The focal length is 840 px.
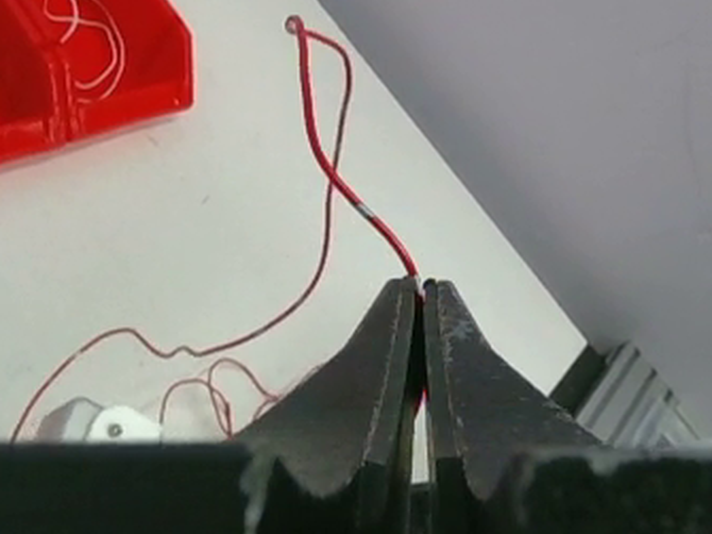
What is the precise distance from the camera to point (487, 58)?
0.879 m

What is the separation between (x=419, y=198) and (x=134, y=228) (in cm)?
30.7

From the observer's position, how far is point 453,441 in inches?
3.06

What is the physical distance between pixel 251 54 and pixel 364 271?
247 millimetres

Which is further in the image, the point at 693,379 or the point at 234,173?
the point at 693,379

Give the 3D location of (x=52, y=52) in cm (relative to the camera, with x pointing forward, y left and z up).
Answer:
(61.5, 22.1, 15.7)

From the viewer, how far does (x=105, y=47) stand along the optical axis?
727 mm

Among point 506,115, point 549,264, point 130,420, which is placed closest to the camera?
point 130,420

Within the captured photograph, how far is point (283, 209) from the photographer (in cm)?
76.8

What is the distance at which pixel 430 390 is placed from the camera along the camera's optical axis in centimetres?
9.5

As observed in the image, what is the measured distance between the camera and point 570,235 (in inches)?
36.23

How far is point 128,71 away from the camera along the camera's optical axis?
0.726 m

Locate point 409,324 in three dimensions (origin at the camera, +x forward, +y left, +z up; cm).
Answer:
(11.8, -0.8, -0.8)

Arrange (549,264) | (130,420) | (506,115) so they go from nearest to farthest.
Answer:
(130,420) < (506,115) < (549,264)

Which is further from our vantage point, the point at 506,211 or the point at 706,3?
the point at 506,211

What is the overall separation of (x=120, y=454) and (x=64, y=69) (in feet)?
2.097

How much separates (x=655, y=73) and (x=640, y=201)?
14.0 centimetres

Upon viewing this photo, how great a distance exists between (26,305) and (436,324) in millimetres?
552

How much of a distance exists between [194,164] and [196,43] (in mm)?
139

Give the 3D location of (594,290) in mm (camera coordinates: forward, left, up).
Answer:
(938, -272, -26)

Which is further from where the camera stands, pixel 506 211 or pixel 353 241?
pixel 506 211

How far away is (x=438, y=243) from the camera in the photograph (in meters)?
0.854

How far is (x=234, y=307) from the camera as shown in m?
0.698
